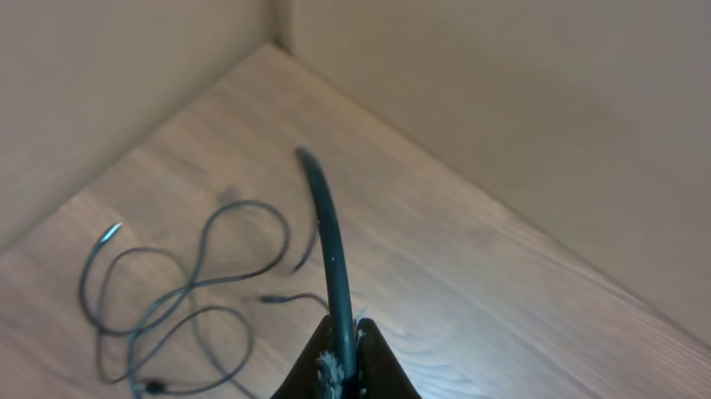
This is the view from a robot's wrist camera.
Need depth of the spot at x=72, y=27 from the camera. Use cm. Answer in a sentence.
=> The spot at x=72, y=27 sits 40.6 centimetres from the camera.
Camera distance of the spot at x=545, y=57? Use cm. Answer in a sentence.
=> The depth of the spot at x=545, y=57 is 40.3 centimetres.
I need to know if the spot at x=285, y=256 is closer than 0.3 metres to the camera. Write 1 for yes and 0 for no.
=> 0
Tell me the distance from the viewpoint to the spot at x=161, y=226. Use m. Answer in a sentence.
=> From where the picture was taken, the spot at x=161, y=226 is about 0.525 metres away.
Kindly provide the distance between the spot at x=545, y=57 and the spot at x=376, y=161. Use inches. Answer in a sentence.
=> Between the spot at x=545, y=57 and the spot at x=376, y=161, the distance is 11.1 inches.
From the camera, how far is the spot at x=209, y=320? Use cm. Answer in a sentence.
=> The z-distance from the camera to the spot at x=209, y=320 is 48.4 centimetres.
